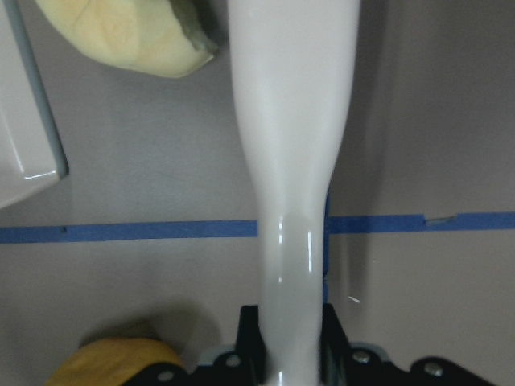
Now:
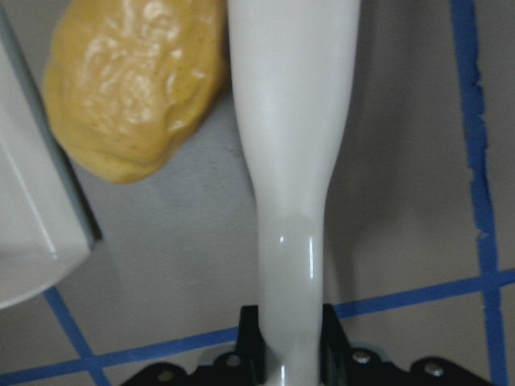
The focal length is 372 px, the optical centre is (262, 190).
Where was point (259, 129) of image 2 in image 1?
moved
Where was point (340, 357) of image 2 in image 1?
on the gripper
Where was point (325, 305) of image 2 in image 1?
on the gripper
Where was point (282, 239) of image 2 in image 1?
moved
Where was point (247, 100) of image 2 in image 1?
moved
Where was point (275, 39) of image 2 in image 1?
moved
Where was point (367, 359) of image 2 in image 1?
on the gripper
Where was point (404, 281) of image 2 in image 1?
out of view
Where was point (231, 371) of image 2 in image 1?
on the gripper
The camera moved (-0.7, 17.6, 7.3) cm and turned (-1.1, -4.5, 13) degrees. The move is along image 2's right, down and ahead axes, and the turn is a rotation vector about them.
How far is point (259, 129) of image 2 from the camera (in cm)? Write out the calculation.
Same point in image 1: it moved, so can't triangulate
Depth by eye ≈ 12.3 cm
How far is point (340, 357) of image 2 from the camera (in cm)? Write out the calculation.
Same point in image 1: it moves with the camera, so can't triangulate
Depth by eye ≈ 11.9 cm
